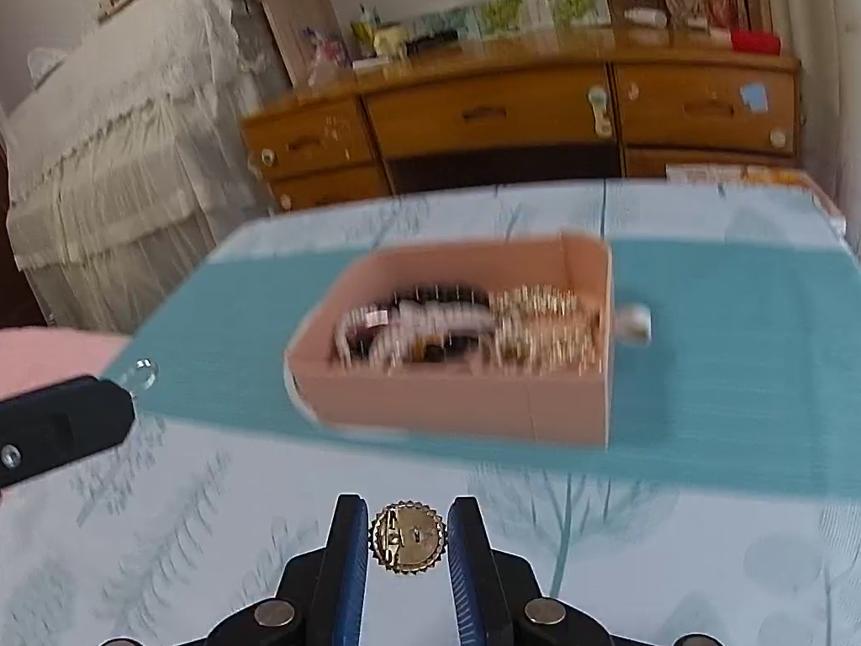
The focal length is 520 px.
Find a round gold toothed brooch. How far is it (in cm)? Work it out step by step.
Position in the image: (408, 537)
Opposite edges: (408, 501), (408, 574)
Apparent span = 574 − 501 = 73 px
Physical span ≈ 1.8 cm
Distance from the camera = focal length × physical span / apparent span = 520 × 1.8 / 73 = 12.8 cm
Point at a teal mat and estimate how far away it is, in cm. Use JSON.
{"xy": [761, 400], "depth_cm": 24.0}
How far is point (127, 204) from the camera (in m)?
1.427
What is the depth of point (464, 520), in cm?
11.0
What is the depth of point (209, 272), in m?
0.534
